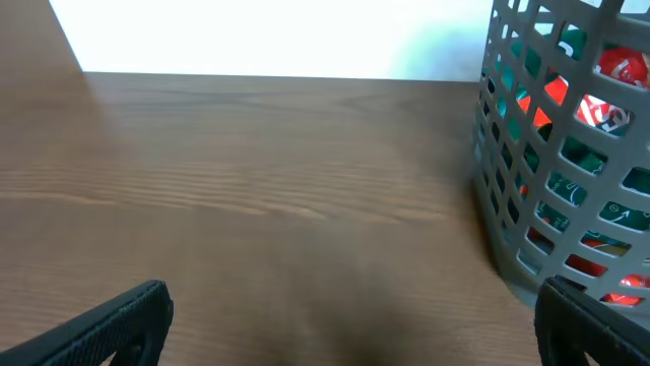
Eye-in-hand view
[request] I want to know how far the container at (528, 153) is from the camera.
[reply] 0.210 m
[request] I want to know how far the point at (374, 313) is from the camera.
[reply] 0.251 m
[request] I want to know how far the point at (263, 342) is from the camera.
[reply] 0.235 m
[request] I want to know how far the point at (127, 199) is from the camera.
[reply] 0.353 m
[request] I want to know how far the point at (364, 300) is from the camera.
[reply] 0.259 m
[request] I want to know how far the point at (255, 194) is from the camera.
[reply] 0.357 m
